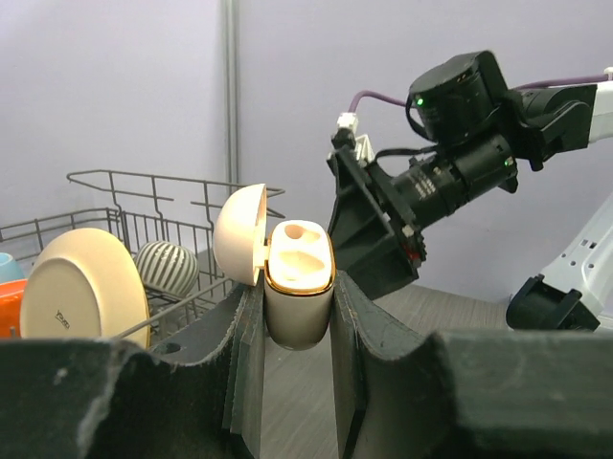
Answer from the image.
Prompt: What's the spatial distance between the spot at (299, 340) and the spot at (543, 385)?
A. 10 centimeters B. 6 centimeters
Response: A

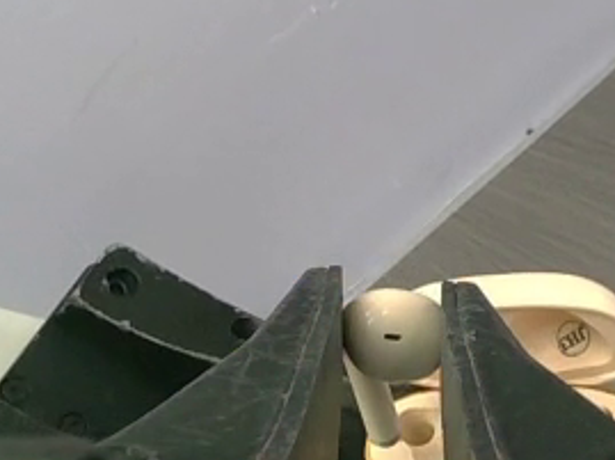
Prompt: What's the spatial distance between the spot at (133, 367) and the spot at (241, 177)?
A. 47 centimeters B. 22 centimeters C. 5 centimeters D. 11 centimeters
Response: A

